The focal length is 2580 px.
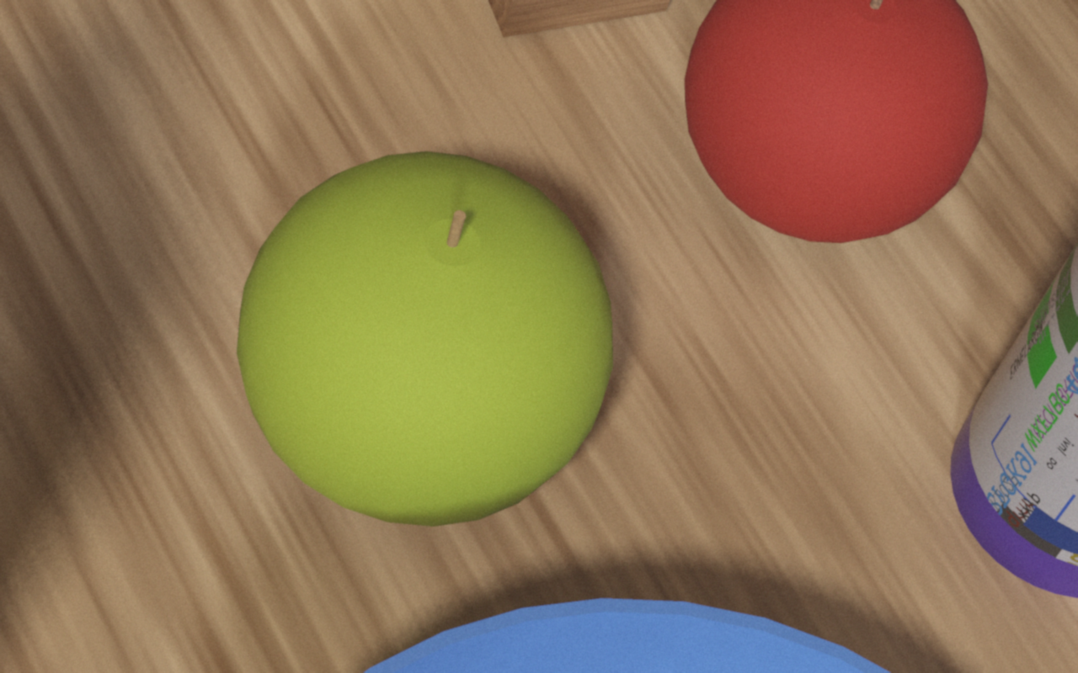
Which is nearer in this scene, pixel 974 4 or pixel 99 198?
pixel 99 198

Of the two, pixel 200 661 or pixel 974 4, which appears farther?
pixel 974 4

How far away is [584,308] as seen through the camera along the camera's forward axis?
0.557 m

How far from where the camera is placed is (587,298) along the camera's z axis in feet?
1.835

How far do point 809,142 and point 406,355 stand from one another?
0.128 meters

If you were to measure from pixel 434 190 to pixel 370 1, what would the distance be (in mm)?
137

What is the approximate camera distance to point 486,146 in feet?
2.161

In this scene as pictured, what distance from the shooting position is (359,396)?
0.540 metres

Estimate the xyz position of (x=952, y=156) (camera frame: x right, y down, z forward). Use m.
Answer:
(0.100, -0.044, 0.623)

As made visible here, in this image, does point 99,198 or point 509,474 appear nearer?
point 509,474

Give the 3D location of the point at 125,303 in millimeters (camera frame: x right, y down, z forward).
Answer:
(-98, -8, 615)

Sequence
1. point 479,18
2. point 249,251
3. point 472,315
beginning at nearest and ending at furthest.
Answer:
point 472,315 < point 249,251 < point 479,18

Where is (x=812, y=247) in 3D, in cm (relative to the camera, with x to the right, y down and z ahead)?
(7.0, -2.3, 66.0)

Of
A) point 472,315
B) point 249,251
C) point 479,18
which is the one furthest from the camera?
point 479,18

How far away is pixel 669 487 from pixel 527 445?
0.239 feet

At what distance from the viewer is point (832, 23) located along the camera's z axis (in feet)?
2.006

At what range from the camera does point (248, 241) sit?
2.068 ft

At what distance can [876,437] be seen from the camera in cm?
63.3

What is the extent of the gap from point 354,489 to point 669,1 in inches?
7.69

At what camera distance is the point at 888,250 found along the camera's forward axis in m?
0.665

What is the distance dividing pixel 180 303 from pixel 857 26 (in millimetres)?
174

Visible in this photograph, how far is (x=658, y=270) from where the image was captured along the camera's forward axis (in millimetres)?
648

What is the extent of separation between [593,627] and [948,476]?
5.59 inches
